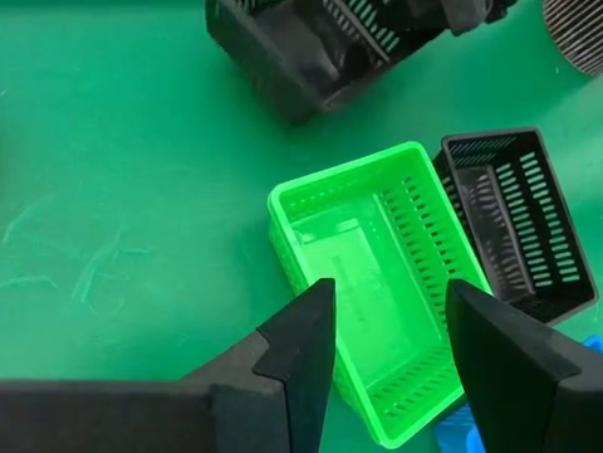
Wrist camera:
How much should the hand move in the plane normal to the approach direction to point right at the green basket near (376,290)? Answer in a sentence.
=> In the gripper's own frame, pointing the fingers straight at the green basket near (376,290) calls for a shift of 0.5 cm right and 8.7 cm down.
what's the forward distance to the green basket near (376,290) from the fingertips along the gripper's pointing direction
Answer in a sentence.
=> The along-axis distance from the fingertips to the green basket near (376,290) works out to 16.7 cm.
